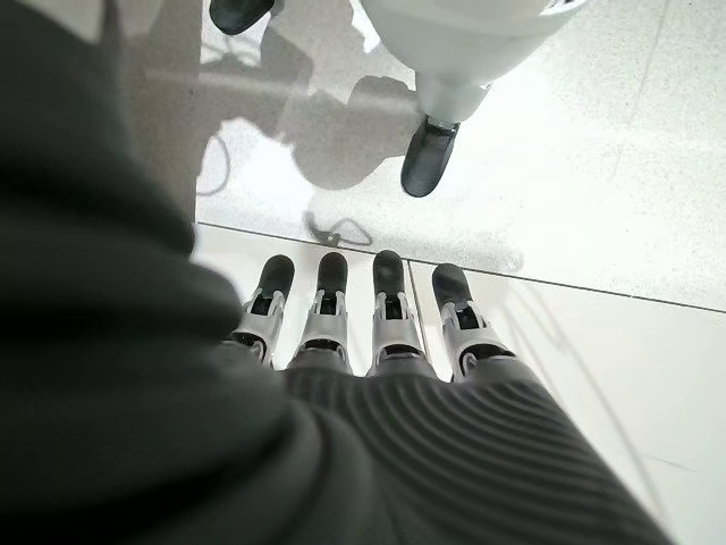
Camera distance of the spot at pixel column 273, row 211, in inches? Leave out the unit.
23.5
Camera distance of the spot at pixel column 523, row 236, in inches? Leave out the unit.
21.3
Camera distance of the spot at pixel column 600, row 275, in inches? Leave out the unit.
21.1
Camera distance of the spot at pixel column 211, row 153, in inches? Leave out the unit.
23.2
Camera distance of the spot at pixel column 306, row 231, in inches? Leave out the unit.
23.4
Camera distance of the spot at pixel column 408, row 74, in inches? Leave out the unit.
19.7
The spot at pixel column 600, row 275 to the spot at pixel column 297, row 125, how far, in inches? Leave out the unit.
21.3
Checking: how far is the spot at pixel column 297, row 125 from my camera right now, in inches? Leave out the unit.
21.7
